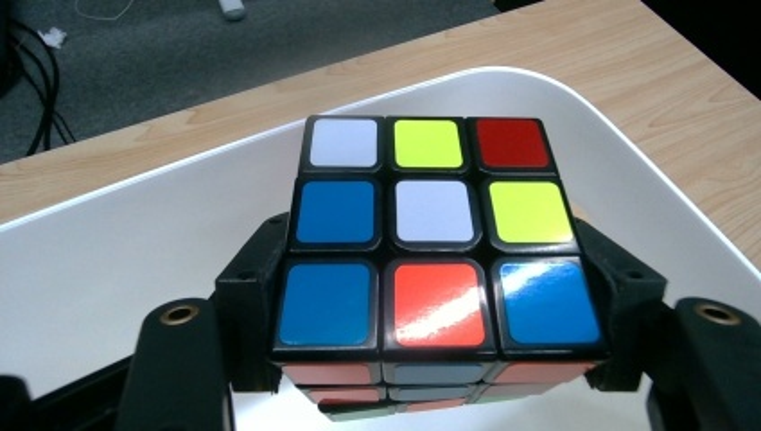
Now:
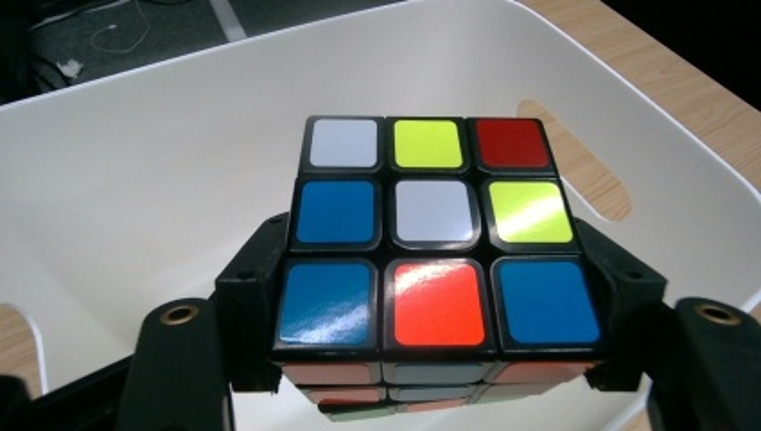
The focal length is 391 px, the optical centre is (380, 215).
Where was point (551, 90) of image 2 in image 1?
[605, 207]
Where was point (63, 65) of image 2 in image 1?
[45, 33]
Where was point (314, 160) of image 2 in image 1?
moved
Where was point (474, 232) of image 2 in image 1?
moved
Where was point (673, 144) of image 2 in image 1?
out of view
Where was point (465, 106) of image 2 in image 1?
hidden
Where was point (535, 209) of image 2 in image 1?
moved
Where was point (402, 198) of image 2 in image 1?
moved
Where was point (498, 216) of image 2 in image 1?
moved
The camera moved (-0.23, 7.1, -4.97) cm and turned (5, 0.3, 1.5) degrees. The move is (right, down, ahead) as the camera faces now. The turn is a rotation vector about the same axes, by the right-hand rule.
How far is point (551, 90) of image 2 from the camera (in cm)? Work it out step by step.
In image 1: (605, 207)
Lens distortion: small
Without the rotation = (605, 207) rotated by (-5, -0.3, -1.5) degrees = (603, 235)
Shift in y = 235 - 90 = 145 px
Pixels from centre = 235 - 215 = 20 px
Depth = (focal length * move down - pixels from centre * move ahead) / shift = (391 * 7.1 - 20 * (-4.97)) / 145 = (2776.1 - (-99.4)) / 145 = 2875.5 / 145 = 19.8 cm
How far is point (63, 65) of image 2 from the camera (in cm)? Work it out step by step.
In image 1: (45, 33)
Lens distortion: small
Without the rotation = (45, 33) rotated by (-5, -0.3, -1.5) degrees = (49, 81)
Shift in y = 81 - 65 = 16 px
Pixels from centre = 81 - 215 = -134 px
Depth = (focal length * move down - pixels from centre * move ahead) / shift = (391 * 7.1 - (-134) * (-4.97)) / 16 = (2776.1 - 665.98) / 16 = 2110.12 / 16 = 131.9 cm
